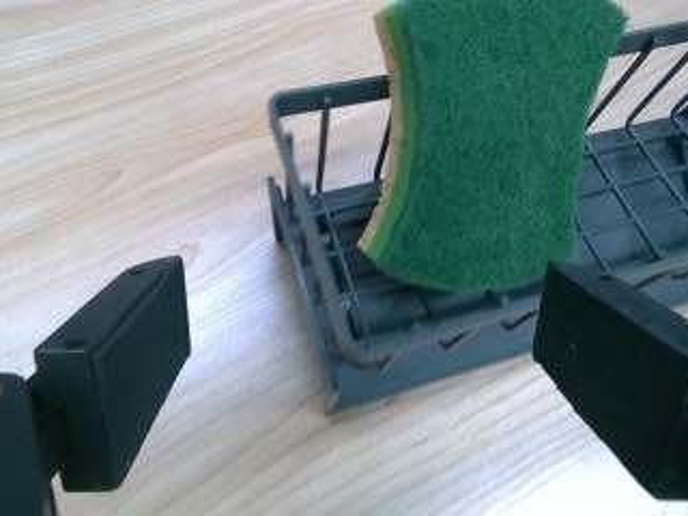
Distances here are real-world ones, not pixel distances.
dist the spot at (641, 394) to the spot at (325, 95)? A rough figure will do.
Answer: 12 centimetres
Along the viewing direction, how far away is the spot at (411, 495)? A rough figure will do.
Answer: Approximately 20 centimetres.
How far does the green sponge at (489, 138) lie from the point of view of this shot? A rough figure will do.
Answer: Approximately 15 centimetres.
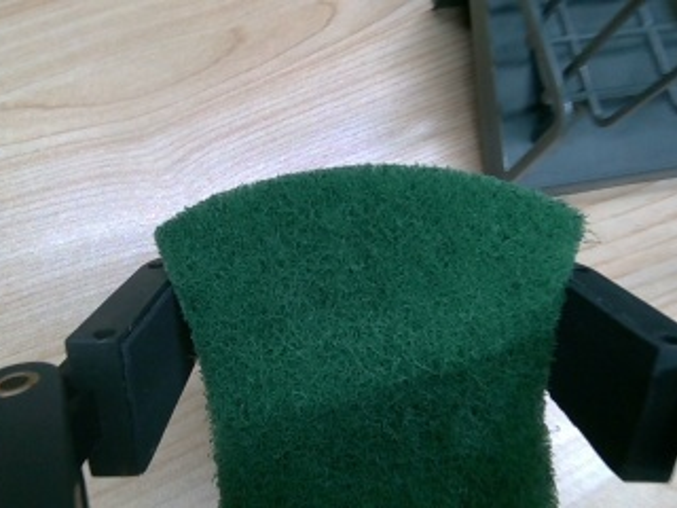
dist the spot at (358, 341) to the spot at (339, 405)? A rough figure will do.
Answer: 1 centimetre
Along the viewing direction, how far away is the green scouring sponge at (364, 339)? A rough figure will do.
Answer: Approximately 7 centimetres.
How far does the spot at (434, 447) lie from the point of view of this shot? A rough figure will do.
Answer: Approximately 7 centimetres.
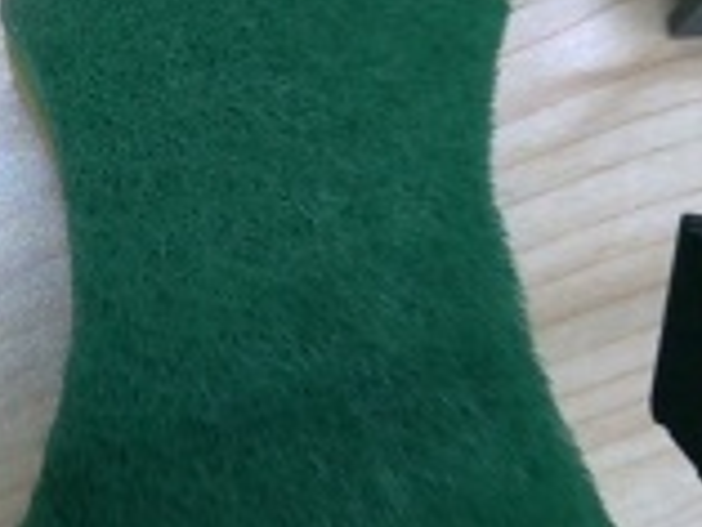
dist the spot at (413, 24) to the green scouring sponge at (292, 292)? A rough figure will do.
Answer: 4 centimetres
Along the viewing direction, how far away is the green scouring sponge at (292, 292)? A rough figure will do.
Answer: Approximately 13 centimetres.
How far does the spot at (628, 11) lie from the point of view of this shot? A rough figure will do.
Answer: Approximately 19 centimetres.
